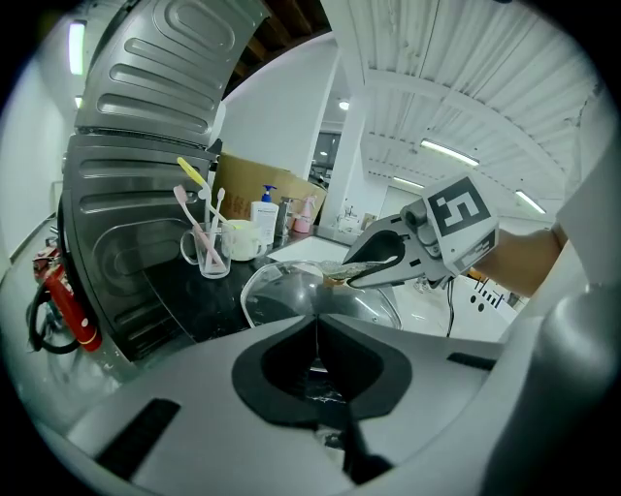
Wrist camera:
distance from the surface at (310, 300) to the lid at (281, 290) is roughly 6.0 cm
The distance from the surface at (398, 151) to the surface at (329, 237) is 400.2 cm.
Of the pair the surface at (292, 213) and the surface at (243, 284), the one farther out is the surface at (292, 213).
The segment joining the surface at (422, 290) and the surface at (243, 284) has a length of 317.6 cm.
The real-world distance between the surface at (183, 310) and the surface at (292, 213) is approximately 51.8 cm.
